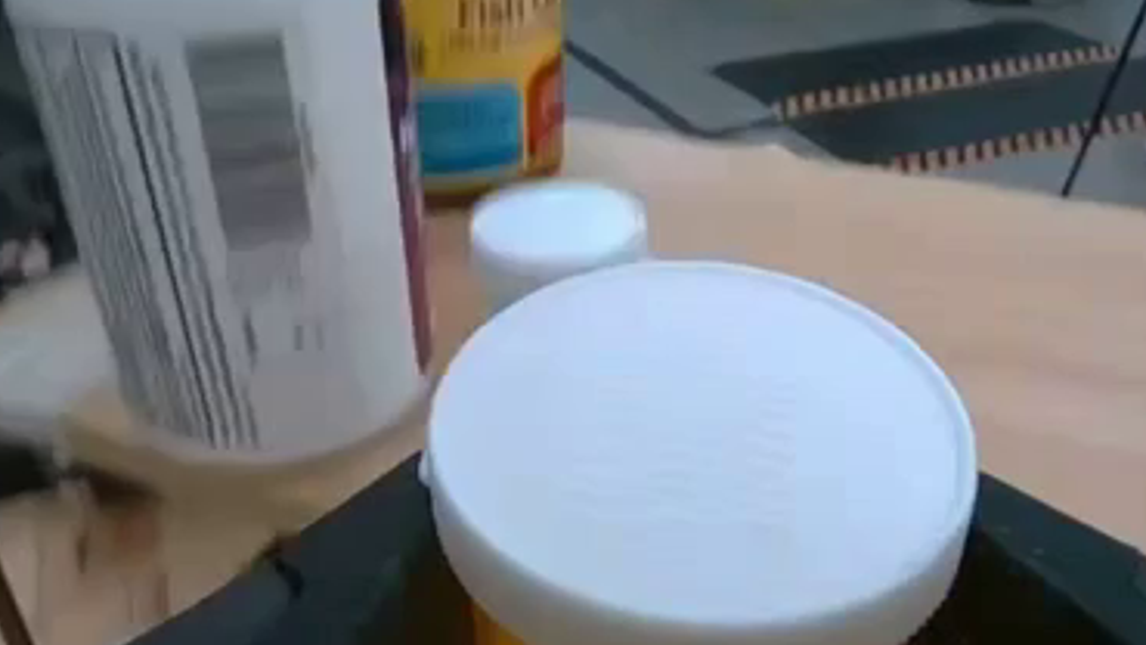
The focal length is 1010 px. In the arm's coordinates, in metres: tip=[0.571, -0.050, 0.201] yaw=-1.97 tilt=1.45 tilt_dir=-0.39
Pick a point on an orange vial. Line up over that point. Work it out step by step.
Orange vial: pixel (698, 569)
Spot straight below the gripper: (687, 459)
Gap right in the image ≈ -0.002 m
Gap up in the image ≈ -0.032 m
Image right, in the arm's axes = (cos(yaw), sin(yaw)) = (cos(-1.97), sin(-1.97)) = (-0.389, -0.921)
Image up, in the arm's axes = (-sin(yaw), cos(yaw)) = (0.921, -0.389)
Move = gap right * image right + gap up * image up = -0.002 * (-0.389, -0.921) + (-0.032) * (0.921, -0.389) = (-0.029, 0.014) m
Goal = tip + move = (0.571, -0.050) + (-0.029, 0.014) = (0.542, -0.036) m
Length of the move = sqrt((-0.029)^2 + 0.014^2) = 0.032 m
Already lined up (within 0.02 m)? 0.032 >= 0.02, so no
